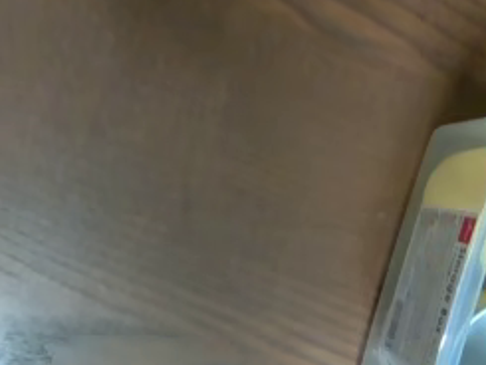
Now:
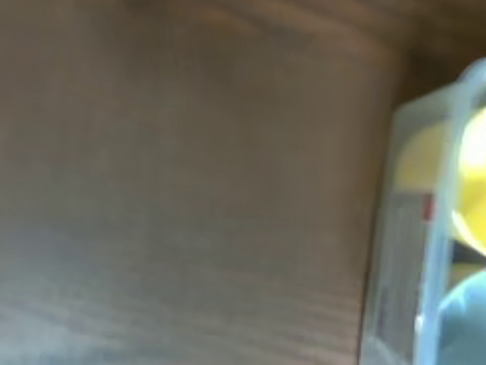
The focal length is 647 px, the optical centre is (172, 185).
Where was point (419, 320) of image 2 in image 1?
[443, 339]
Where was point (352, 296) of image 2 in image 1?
[362, 304]
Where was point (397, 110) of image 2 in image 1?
[438, 129]
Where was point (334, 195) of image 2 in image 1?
[361, 203]
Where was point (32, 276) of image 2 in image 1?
[53, 239]
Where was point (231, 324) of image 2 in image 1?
[241, 314]
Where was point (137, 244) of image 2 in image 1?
[162, 223]
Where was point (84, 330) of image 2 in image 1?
[96, 299]
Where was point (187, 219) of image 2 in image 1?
[215, 204]
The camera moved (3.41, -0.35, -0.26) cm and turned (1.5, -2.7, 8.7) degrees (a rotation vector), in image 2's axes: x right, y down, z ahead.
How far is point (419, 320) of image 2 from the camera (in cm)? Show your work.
Match in image 1: (443, 339)
Lens distortion: small
Without the rotation = (443, 339) rotated by (-1.5, 2.7, -8.7) degrees = (503, 314)
Shift in x = 503 − 419 = 84 px
Pixels from centre = 503 − 172 = 331 px
Depth = (focal length × move right − pixels from centre × move ahead) ÷ shift = (647 × 3.41 − 331 × (-0.26)) ÷ 84 = (2206.27 − (-86.06)) ÷ 84 = 2292.33 ÷ 84 = 27.3 cm
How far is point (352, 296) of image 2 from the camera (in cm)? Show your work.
Match in image 1: (362, 304)
Lens distortion: small
Without the rotation = (362, 304) rotated by (-1.5, 2.7, -8.7) degrees = (414, 290)
Shift in x = 414 − 352 = 62 px
Pixels from centre = 414 − 172 = 242 px
Depth = (focal length × move right − pixels from centre × move ahead) ÷ shift = (647 × 3.41 − 242 × (-0.26)) ÷ 62 = (2206.27 − (-62.92)) ÷ 62 = 2269.19 ÷ 62 = 36.6 cm
